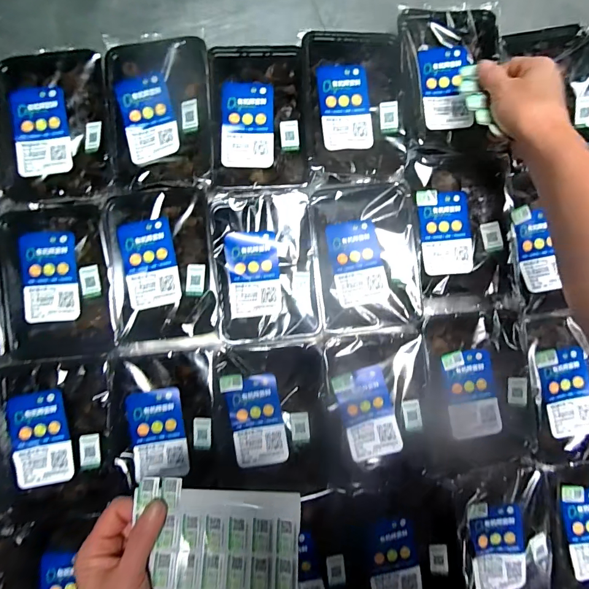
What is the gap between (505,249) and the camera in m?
0.435

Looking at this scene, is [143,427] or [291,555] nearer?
[291,555]

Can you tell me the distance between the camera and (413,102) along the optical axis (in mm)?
438

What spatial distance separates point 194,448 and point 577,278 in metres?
0.403

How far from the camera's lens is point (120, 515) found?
305 mm

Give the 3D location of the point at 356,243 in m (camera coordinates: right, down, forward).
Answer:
(0.073, -0.061, 0.434)

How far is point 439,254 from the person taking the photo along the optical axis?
44.0 cm

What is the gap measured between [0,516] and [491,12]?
0.796m

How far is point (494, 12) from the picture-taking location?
0.448 meters

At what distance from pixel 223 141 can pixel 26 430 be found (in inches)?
15.23

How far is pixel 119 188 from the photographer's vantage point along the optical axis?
0.422 m

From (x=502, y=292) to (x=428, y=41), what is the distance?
0.318 metres

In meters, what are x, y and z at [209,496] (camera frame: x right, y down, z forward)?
(-0.071, 0.169, 0.307)

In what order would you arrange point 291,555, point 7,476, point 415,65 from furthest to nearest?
point 415,65, point 7,476, point 291,555

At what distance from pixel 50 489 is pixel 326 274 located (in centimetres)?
38.7

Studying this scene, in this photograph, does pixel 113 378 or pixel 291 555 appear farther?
pixel 113 378

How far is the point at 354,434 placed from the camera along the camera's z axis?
0.415 meters

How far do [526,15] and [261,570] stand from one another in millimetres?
714

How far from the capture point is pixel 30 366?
40.4 centimetres

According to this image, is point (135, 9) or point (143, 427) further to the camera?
point (135, 9)

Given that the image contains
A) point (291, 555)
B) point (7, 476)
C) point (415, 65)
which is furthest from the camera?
point (415, 65)

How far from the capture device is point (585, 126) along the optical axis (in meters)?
0.449

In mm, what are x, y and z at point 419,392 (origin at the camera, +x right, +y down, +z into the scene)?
(146, 115, 427)
